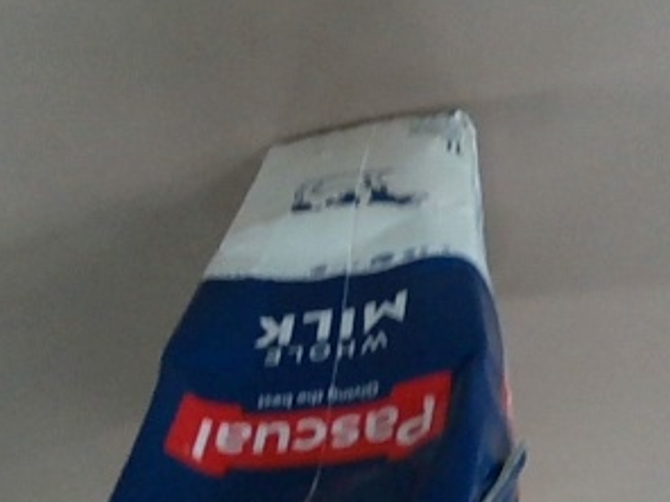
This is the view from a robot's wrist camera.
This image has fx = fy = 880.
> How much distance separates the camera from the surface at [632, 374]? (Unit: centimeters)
35.1 centimeters
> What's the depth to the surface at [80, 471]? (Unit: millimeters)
392 millimeters
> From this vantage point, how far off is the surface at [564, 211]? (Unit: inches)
12.7 inches
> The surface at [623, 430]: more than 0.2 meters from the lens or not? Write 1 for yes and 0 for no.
1
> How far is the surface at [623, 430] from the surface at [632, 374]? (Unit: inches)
1.2 inches
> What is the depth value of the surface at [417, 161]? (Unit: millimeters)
268 millimeters
